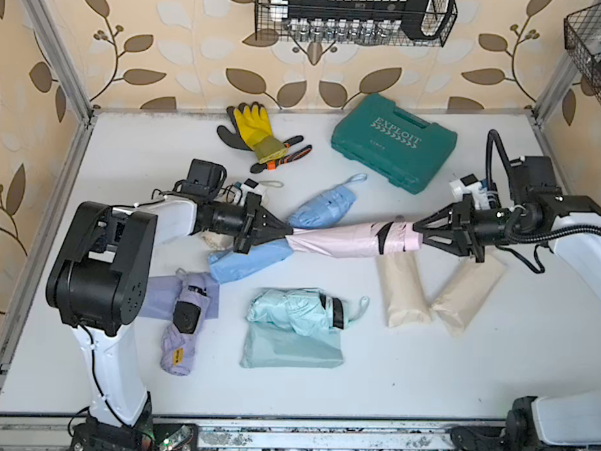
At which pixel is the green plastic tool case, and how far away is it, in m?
(373, 133), 1.125 m
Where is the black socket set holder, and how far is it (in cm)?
(420, 6), 85.3 cm
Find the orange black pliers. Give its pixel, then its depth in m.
(258, 167), 1.106 m
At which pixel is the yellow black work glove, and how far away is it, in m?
(250, 129), 1.159 m
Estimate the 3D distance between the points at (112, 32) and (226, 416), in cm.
82.9
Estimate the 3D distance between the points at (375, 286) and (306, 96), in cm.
52.2
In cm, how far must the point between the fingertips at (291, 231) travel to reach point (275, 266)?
10.3
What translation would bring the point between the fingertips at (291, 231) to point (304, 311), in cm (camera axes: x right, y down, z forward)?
2.2, 13.5, -4.4
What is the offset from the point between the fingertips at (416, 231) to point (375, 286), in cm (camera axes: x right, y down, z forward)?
-4.9, 12.3, 11.2
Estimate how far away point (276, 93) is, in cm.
122.8
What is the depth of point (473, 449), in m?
0.749
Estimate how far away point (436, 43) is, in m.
0.911
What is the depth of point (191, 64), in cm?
114.9
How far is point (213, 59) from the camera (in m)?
1.143
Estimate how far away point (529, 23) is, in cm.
106.6
